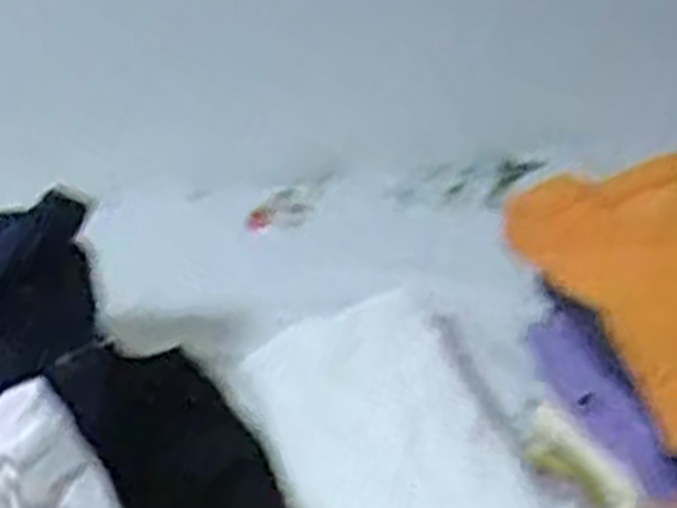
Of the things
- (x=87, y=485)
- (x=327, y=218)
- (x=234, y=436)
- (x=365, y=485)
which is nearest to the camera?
(x=87, y=485)

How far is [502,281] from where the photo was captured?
0.885 meters

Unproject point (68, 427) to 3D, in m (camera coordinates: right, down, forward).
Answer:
(-0.145, 0.093, 0.614)

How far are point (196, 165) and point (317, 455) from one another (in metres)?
0.390

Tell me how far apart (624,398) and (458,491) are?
11.5 centimetres

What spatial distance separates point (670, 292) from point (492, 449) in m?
0.150

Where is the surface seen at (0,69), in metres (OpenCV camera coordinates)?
(-0.287, -0.156, 0.956)

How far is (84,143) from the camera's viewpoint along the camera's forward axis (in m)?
1.020

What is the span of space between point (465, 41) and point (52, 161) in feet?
1.307

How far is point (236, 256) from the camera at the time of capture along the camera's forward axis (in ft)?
3.580

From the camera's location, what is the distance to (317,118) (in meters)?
0.995

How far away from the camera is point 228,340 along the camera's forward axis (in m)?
0.896

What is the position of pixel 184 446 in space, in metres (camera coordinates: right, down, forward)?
(-0.106, 0.133, 0.797)

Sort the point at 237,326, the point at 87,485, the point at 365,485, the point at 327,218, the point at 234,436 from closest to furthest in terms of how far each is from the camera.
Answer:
the point at 87,485, the point at 365,485, the point at 234,436, the point at 237,326, the point at 327,218

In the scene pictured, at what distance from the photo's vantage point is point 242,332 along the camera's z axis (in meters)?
0.911

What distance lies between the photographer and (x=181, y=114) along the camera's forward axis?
988 millimetres

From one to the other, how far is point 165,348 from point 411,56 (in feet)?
0.968

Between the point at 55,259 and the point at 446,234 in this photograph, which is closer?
the point at 55,259

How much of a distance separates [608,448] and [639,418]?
0.029 meters

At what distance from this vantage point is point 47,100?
3.239ft

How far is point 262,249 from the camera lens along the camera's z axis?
1.077 meters

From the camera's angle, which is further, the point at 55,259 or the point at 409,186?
the point at 409,186

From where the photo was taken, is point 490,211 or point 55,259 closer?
point 55,259
